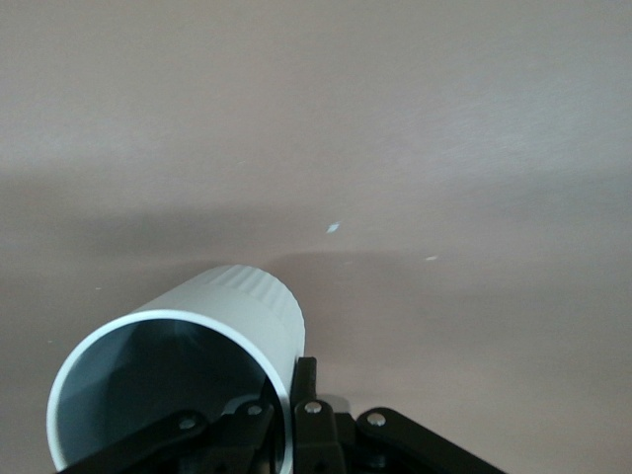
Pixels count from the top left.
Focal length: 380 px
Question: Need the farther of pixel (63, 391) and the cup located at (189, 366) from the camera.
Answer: Ranking pixel (63, 391) and the cup located at (189, 366) by depth, the farther comes out as the cup located at (189, 366).

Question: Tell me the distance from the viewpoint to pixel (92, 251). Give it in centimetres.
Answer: Pixel (92, 251) sits 26.7 cm from the camera.

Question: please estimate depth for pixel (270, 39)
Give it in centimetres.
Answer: Pixel (270, 39) is at a depth of 24.0 cm.

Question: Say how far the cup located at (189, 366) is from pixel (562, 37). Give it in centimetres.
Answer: The straight-line distance between the cup located at (189, 366) and pixel (562, 37) is 29.3 cm.

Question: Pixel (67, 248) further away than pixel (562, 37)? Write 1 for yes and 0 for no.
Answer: 1

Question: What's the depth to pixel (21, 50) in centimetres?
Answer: From the lens, pixel (21, 50) is about 24.9 cm away.

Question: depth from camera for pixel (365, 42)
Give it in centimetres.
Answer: Pixel (365, 42) appears at a camera distance of 23.7 cm.

